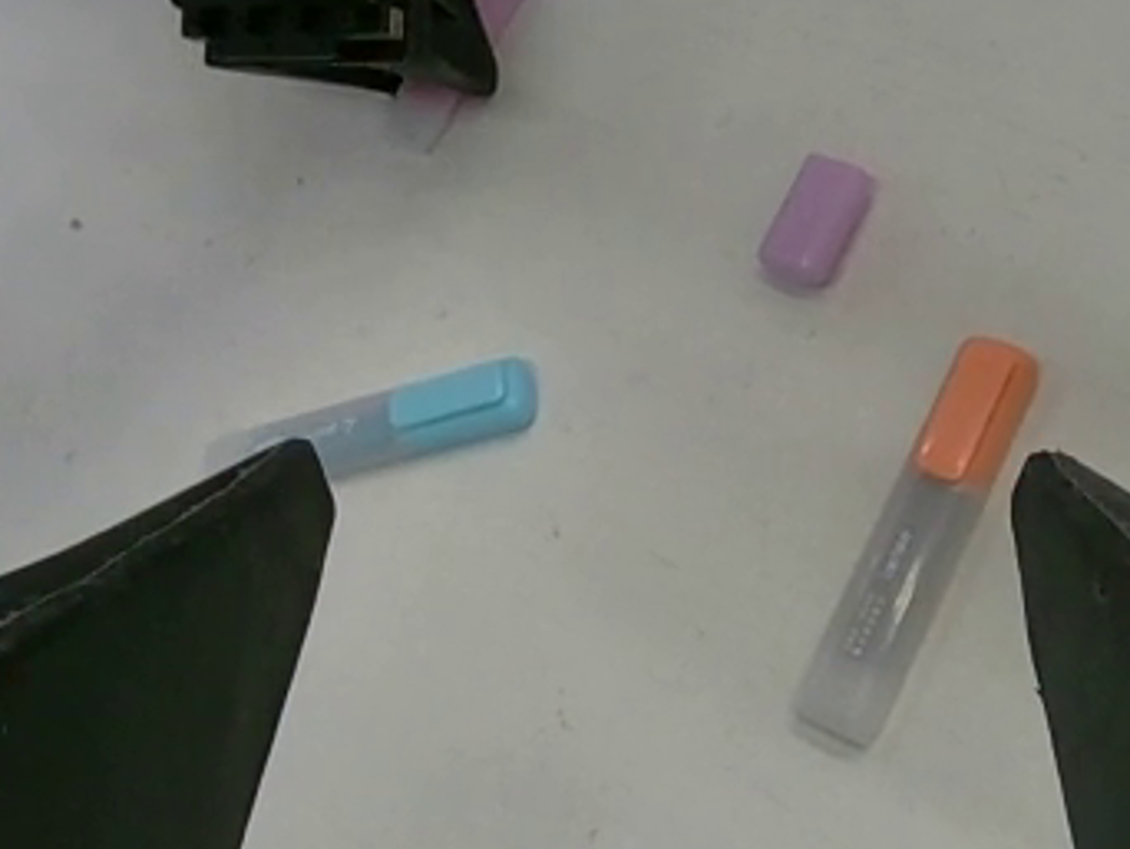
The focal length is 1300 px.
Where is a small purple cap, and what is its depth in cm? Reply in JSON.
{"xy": [804, 246], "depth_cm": 39.9}
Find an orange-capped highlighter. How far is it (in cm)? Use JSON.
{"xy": [930, 516], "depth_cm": 36.7}
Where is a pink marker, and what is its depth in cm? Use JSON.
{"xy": [424, 107], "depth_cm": 49.0}
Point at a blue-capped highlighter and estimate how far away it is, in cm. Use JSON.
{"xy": [467, 404], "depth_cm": 41.1}
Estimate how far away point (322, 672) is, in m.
0.406
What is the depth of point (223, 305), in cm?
48.2
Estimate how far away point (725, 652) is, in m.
0.370
